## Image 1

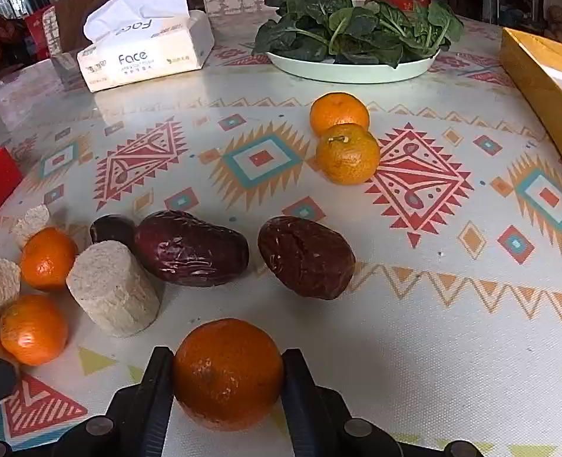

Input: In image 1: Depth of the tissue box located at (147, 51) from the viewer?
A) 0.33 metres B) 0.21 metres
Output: A) 0.33 metres
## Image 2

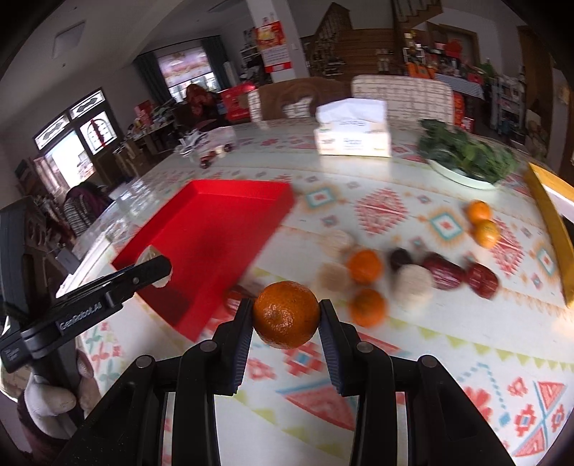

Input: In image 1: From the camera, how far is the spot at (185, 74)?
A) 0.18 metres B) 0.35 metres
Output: B) 0.35 metres
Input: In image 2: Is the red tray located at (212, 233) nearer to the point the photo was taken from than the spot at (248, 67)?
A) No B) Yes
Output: B) Yes
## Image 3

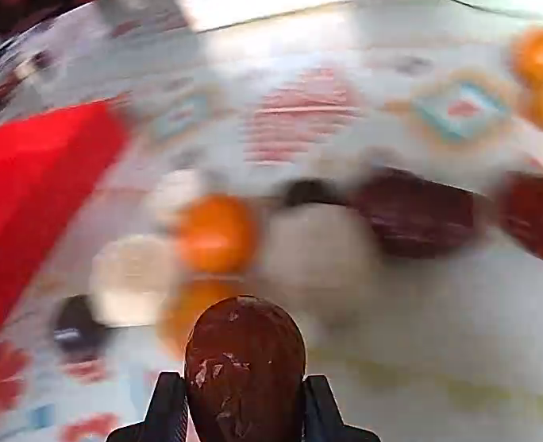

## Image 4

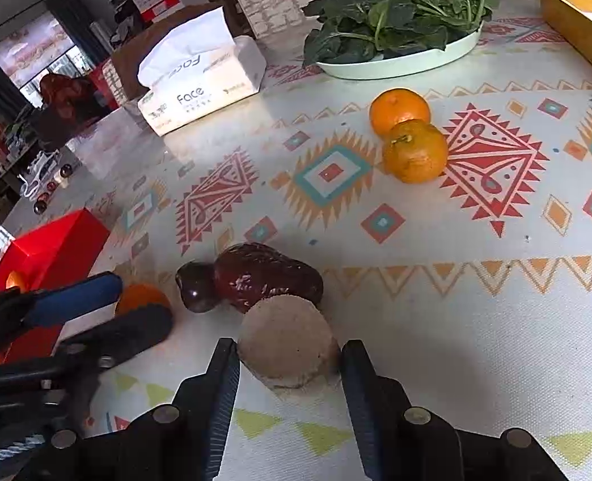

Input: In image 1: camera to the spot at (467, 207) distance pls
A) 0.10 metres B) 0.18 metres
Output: B) 0.18 metres
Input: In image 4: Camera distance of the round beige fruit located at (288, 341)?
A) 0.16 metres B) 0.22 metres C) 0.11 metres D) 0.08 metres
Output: C) 0.11 metres
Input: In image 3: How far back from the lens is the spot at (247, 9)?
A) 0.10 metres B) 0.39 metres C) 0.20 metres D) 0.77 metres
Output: B) 0.39 metres
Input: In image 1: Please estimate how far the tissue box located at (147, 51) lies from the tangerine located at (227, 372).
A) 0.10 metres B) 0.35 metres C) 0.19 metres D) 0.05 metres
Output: B) 0.35 metres
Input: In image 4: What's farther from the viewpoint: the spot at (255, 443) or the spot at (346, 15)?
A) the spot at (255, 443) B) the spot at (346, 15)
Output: B) the spot at (346, 15)
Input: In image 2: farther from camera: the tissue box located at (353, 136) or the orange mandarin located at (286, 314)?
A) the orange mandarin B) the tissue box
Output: B) the tissue box
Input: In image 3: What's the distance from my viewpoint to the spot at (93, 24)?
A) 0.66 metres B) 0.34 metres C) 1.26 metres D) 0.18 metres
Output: A) 0.66 metres
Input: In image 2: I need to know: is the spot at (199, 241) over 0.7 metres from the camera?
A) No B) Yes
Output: A) No
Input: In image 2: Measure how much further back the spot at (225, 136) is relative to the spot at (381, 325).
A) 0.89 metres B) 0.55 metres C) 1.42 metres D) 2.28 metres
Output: B) 0.55 metres
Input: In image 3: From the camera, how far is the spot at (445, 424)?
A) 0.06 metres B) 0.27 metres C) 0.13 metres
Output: C) 0.13 metres
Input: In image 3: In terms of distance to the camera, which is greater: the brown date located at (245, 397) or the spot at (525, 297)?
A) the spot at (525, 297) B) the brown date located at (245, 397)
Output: A) the spot at (525, 297)
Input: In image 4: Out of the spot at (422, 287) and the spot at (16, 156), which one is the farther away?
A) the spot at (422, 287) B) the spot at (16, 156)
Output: B) the spot at (16, 156)
